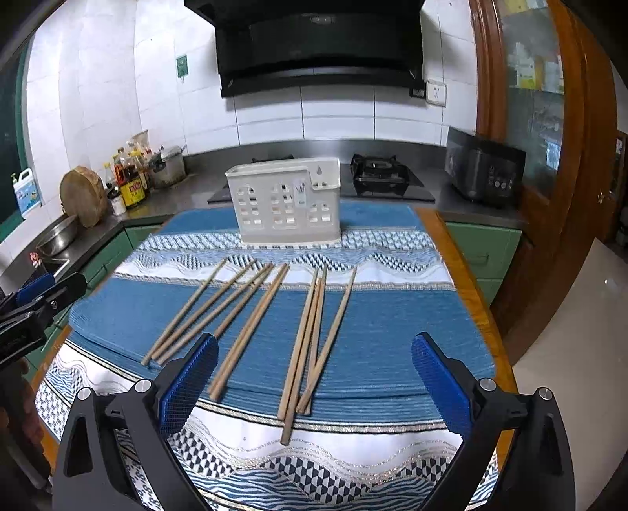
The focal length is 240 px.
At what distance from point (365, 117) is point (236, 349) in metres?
1.069

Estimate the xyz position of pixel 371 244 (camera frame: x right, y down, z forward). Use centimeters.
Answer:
(10.4, -4.2, 42.5)

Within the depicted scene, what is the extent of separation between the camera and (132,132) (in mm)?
933

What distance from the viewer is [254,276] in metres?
0.370

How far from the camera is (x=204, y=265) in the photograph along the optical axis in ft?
1.344

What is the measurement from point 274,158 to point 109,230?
2.691ft

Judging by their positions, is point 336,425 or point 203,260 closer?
point 336,425

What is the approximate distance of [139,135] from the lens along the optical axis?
3.167 ft

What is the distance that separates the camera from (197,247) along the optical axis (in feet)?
1.533

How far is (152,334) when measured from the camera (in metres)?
0.286

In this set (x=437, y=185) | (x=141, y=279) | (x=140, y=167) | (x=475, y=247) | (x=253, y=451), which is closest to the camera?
(x=253, y=451)

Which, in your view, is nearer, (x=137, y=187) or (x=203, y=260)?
(x=203, y=260)

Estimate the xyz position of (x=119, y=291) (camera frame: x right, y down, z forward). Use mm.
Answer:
(-381, 47, 364)

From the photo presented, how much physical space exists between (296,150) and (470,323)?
1034 millimetres

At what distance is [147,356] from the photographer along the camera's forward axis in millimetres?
247

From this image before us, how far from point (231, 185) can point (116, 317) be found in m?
0.313

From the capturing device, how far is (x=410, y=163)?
0.999 meters
